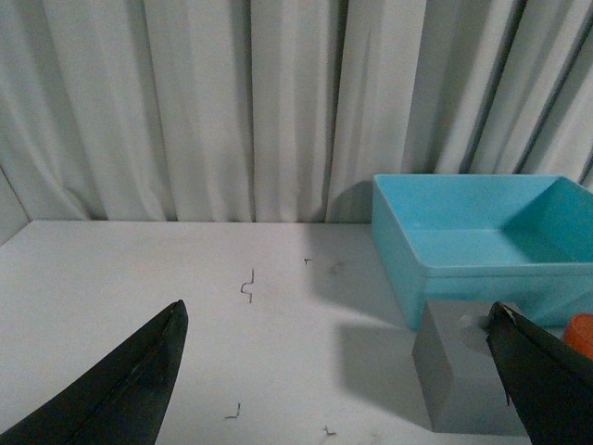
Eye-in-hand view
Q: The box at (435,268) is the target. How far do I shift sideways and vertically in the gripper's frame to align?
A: right by 133 mm, down by 153 mm
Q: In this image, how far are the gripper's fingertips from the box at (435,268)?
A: 304 mm
